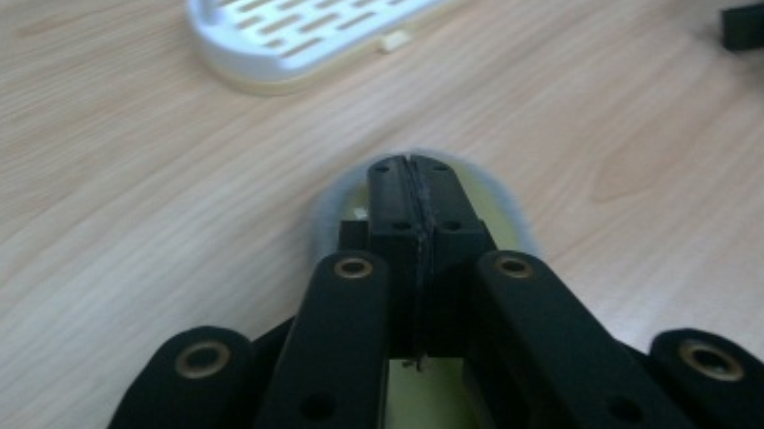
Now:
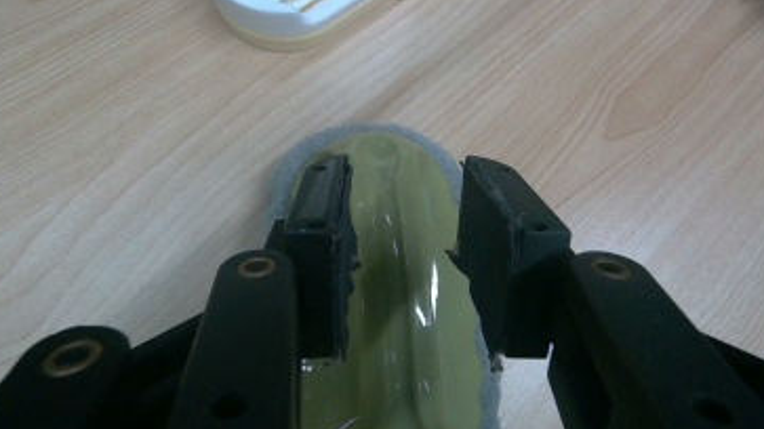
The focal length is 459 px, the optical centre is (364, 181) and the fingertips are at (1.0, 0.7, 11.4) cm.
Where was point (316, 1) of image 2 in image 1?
[299, 48]
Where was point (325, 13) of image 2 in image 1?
[306, 60]
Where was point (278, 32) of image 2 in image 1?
[258, 76]
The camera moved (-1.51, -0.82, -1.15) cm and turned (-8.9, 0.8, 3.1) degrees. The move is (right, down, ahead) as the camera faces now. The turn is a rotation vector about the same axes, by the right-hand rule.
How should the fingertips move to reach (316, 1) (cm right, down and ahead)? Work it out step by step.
Match in image 1: (299, 48)
Lens distortion: small
Corrected for the turn = (299, 48) rotated by (8.9, -0.8, -3.1) degrees = (279, -30)
Disparity in x = 279 - 316 = -37 px
Pixels from centre = 279 - 364 = -85 px
Depth = (focal length * move right - pixels from centre * move ahead) / disparity = (459 * (-1.51) - (-85) * (-1.15)) / (-37) = (-693.09 - 97.75) / (-37) = -790.84 / (-37) = 21.4 cm
Right of the camera = (x - centre x) * depth / focal length = (316 - 364) * 21.4 / 459 = -2.2 cm
Down from the camera = (y - centre y) * depth / focal length = (1 - 181) * 21.4 / 459 = -8.4 cm
Offset = (right, down, depth) - fingertips = (-2.2, -8.4, 21.4) - (1.0, 0.7, 11.4) = (-3.2, -9.1, 10.0) cm
Between the fingers? no
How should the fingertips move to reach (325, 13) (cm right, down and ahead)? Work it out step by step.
Match in image 1: (306, 60)
Lens distortion: small
Corrected for the turn = (306, 60) rotated by (8.9, -0.8, -3.1) degrees = (287, -17)
Disparity in x = 287 - 325 = -38 px
Pixels from centre = 287 - 364 = -77 px
Depth = (focal length * move right - pixels from centre * move ahead) / disparity = (459 * (-1.51) - (-77) * (-1.15)) / (-38) = (-693.09 - 88.55) / (-38) = -781.64 / (-38) = 20.6 cm
Right of the camera = (x - centre x) * depth / focal length = (325 - 364) * 20.6 / 459 = -1.8 cm
Down from the camera = (y - centre y) * depth / focal length = (13 - 181) * 20.6 / 459 = -7.5 cm
Offset = (right, down, depth) - fingertips = (-1.8, -7.5, 20.6) - (1.0, 0.7, 11.4) = (-2.8, -8.2, 9.2) cm
Between the fingers? no
